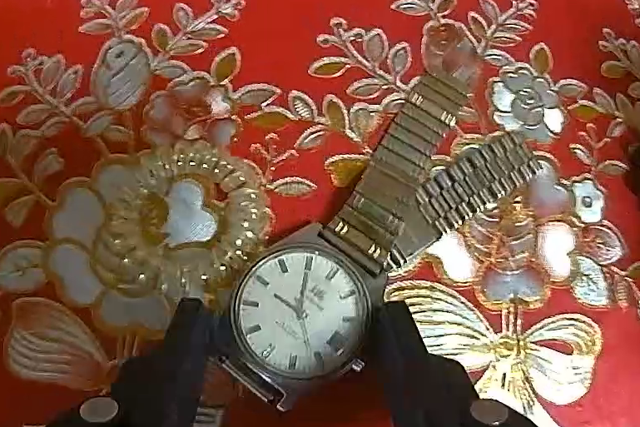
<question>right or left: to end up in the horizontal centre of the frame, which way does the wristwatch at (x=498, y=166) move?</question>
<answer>Left</answer>
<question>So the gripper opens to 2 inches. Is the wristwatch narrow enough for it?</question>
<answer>Yes</answer>
